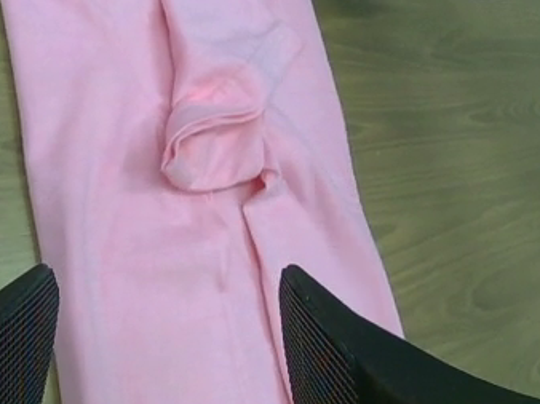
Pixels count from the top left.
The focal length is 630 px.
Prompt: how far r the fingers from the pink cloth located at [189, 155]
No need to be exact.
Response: roughly 20 centimetres

